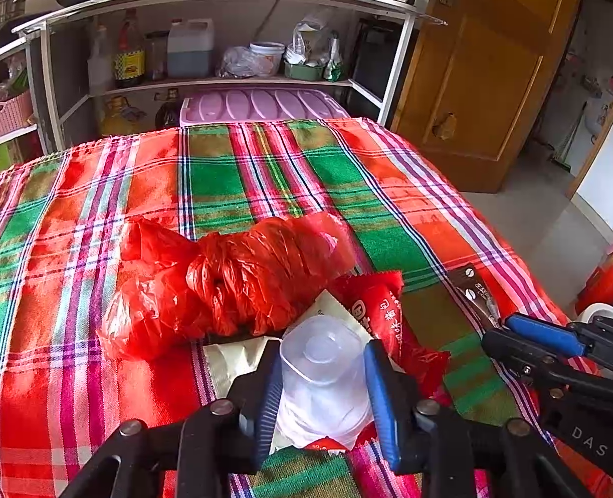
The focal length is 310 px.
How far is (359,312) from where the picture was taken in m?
0.151

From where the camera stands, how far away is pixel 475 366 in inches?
5.88

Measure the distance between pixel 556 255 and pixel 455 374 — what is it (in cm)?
158.3

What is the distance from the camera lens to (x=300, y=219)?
150mm

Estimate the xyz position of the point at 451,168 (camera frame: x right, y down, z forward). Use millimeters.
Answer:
(644, -372, 1247)

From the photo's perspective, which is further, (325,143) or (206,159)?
(325,143)

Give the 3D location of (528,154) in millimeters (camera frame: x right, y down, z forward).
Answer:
(2078, -945, 2280)

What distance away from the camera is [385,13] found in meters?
0.700

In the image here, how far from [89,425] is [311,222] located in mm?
147

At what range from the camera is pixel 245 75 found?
0.943 metres

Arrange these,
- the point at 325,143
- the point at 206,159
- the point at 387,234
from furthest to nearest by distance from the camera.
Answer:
the point at 325,143, the point at 206,159, the point at 387,234

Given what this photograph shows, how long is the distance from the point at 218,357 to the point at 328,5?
3.306 feet

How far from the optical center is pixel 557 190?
1.867 m

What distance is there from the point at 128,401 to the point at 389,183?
264 millimetres

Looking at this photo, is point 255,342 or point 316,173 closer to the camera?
point 255,342

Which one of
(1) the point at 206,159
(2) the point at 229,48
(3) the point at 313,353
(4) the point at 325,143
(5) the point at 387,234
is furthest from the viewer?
(2) the point at 229,48

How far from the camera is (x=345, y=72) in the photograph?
42.26 inches

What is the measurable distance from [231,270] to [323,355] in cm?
5.1

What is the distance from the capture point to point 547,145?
7.508ft

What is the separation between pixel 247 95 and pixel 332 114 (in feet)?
1.013

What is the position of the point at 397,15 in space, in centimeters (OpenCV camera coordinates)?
(24.7, -68.7, 67.6)

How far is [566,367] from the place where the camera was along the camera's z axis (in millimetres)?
100

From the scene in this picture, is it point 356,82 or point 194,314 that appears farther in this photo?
point 356,82
